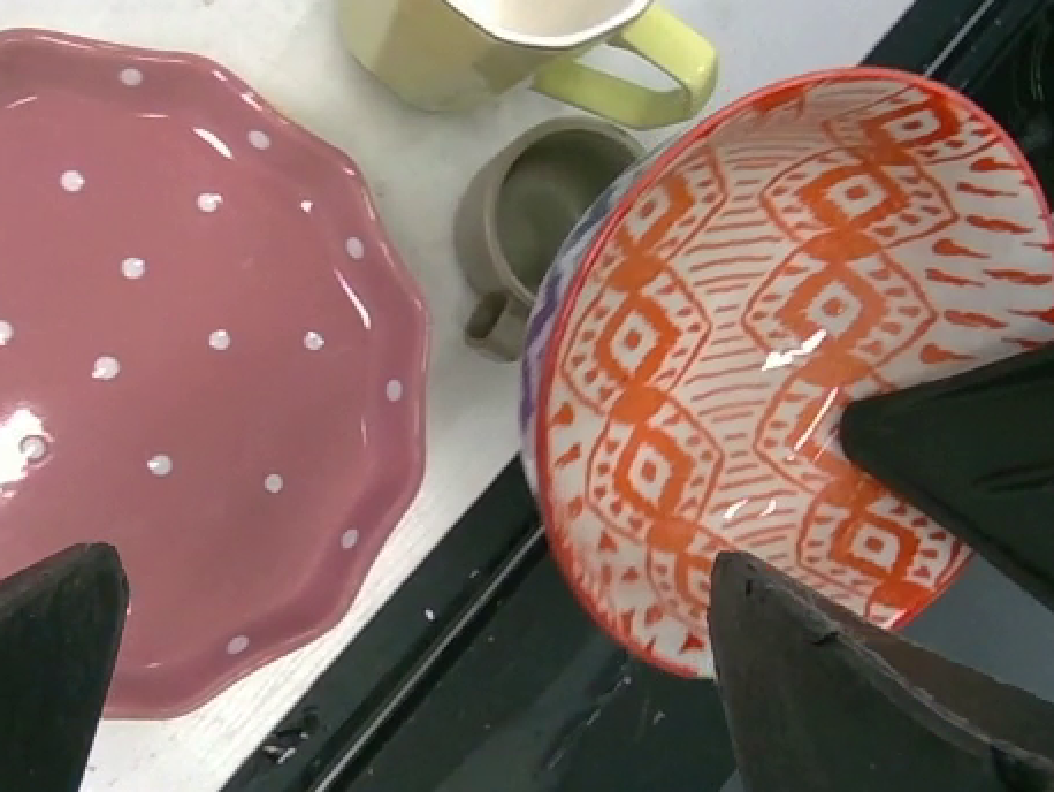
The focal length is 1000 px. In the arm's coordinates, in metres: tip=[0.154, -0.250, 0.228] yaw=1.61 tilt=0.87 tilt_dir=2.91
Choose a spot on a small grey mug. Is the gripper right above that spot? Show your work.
Small grey mug: at (544, 178)
Spot straight below the gripper: (269, 476)
Error right in the picture ≈ 0.103 m
Error up in the picture ≈ 0.105 m
Picture right, in the arm's axes = (cos(yaw), sin(yaw)) = (cos(1.61), sin(1.61)) = (-0.039, 0.999)
Picture up, in the arm's axes = (-sin(yaw), cos(yaw)) = (-0.999, -0.039)
Move = error right × picture right + error up × picture up = 0.103 × (-0.039, 0.999) + 0.105 × (-0.999, -0.039) = (-0.109, 0.099) m
Goal = tip + move = (0.154, -0.250) + (-0.109, 0.099) = (0.045, -0.151) m
Distance to move = √((-0.109)² + 0.099²) = 0.147 m
Lined up (within 0.02 m)? 0.147 ≥ 0.02, so no
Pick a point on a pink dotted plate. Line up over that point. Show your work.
Pink dotted plate: at (63, 305)
Spot straight below the gripper: (269, 476)
Error right in the picture ≈ -0.059 m
Error up in the picture ≈ 0.051 m
Picture right, in the arm's axes = (cos(yaw), sin(yaw)) = (cos(1.61), sin(1.61)) = (-0.039, 0.999)
Picture up, in the arm's axes = (-sin(yaw), cos(yaw)) = (-0.999, -0.039)
Move = error right × picture right + error up × picture up = -0.059 × (-0.039, 0.999) + 0.051 × (-0.999, -0.039) = (-0.049, -0.061) m
Goal = tip + move = (0.154, -0.250) + (-0.049, -0.061) = (0.105, -0.311) m
Distance to move = √((-0.049)² + (-0.061)²) = 0.078 m
Already lined up (within 0.02 m)? 0.078 ≥ 0.02, so no
